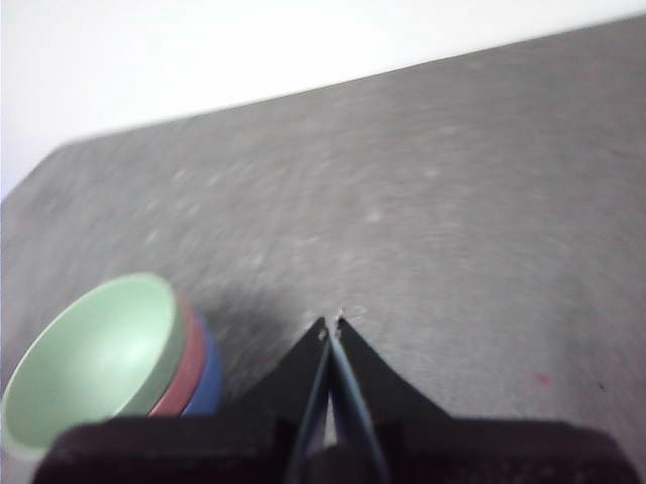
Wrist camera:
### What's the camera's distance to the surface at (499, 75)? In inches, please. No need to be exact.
Around 25 inches.

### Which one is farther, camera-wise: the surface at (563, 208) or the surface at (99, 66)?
The surface at (99, 66).

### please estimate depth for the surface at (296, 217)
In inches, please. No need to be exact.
Around 22 inches.

